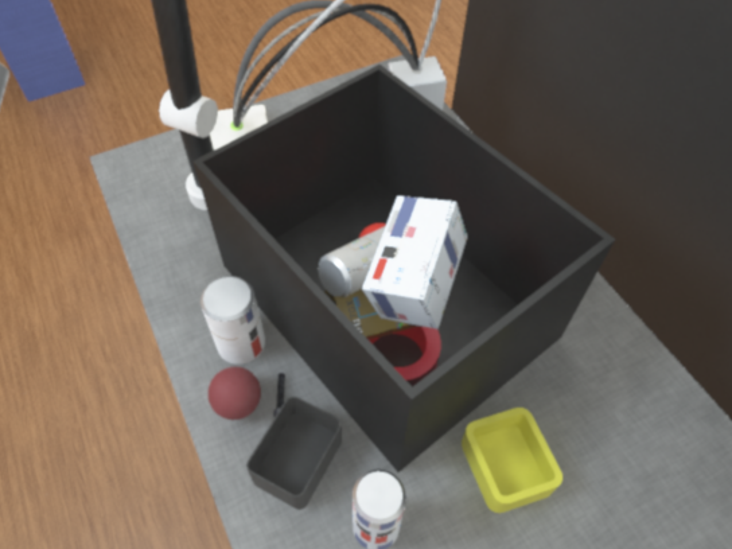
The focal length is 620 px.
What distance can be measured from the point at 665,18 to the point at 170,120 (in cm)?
68.6

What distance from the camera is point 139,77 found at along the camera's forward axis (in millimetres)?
2663

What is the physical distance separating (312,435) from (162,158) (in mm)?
569

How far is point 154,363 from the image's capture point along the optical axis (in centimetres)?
188.2

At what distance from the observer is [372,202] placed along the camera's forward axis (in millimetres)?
1009

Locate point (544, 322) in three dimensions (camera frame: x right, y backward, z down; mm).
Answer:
(208, -737, 56)

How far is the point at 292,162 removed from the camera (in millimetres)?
870

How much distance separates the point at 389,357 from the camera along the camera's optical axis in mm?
850

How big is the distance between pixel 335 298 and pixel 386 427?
0.159 m

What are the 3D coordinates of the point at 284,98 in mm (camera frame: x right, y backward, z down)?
(-152, -1158, -328)

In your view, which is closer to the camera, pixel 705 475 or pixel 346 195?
pixel 705 475

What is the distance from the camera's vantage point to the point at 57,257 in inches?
82.91

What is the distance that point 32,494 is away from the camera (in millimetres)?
1654

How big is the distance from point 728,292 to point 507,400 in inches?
15.24

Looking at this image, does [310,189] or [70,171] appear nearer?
[310,189]

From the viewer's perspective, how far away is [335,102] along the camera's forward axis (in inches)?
33.38

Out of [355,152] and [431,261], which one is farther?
[355,152]
